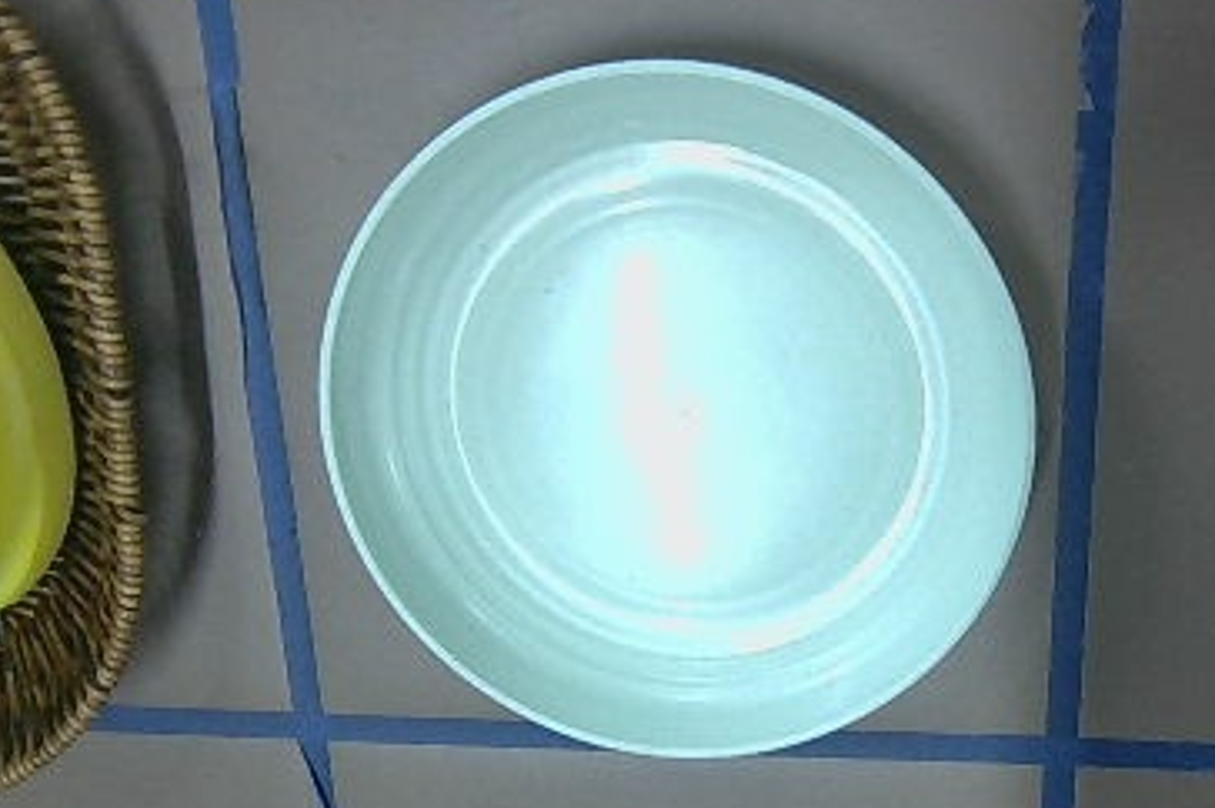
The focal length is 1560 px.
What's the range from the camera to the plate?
43.9 centimeters

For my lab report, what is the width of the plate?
19.5 centimeters

